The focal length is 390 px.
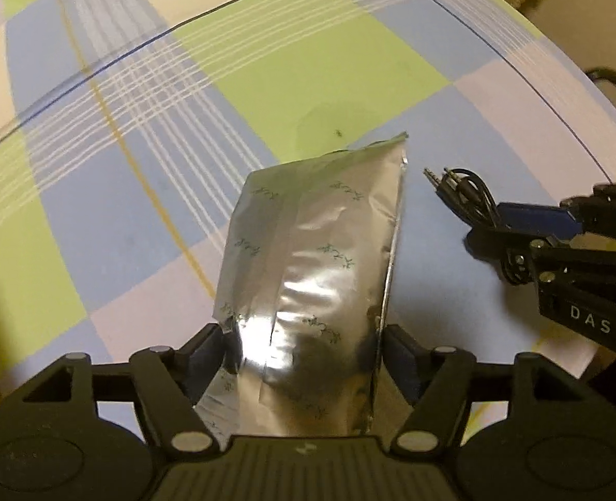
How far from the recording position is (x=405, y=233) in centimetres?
21.6

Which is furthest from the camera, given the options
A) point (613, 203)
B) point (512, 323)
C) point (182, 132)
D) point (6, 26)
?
point (6, 26)

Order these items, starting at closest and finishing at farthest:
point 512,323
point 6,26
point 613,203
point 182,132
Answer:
point 613,203, point 512,323, point 182,132, point 6,26

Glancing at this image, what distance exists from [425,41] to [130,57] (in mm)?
233

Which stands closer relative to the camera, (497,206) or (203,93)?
(497,206)

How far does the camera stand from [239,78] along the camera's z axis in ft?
0.80

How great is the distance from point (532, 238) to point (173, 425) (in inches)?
6.78

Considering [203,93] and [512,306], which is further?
[203,93]

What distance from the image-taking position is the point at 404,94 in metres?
0.25

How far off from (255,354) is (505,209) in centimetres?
15.8

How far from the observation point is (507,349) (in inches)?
7.79

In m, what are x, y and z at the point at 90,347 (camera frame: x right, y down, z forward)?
(-0.119, 0.054, 0.184)

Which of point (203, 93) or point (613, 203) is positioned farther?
point (203, 93)

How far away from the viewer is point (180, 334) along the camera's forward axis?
7.51 inches

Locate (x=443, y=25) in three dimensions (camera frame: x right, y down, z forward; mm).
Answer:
(117, -192, 276)

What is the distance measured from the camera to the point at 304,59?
252mm

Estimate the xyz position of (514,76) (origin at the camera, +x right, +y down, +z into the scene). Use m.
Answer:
(0.173, -0.143, 0.264)

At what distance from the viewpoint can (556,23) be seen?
0.60 meters

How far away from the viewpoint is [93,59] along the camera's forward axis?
0.24 metres

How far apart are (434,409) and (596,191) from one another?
17.6 centimetres

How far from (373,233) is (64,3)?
36.9 centimetres

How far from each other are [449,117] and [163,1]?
0.837 feet

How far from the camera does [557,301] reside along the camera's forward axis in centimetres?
13.3
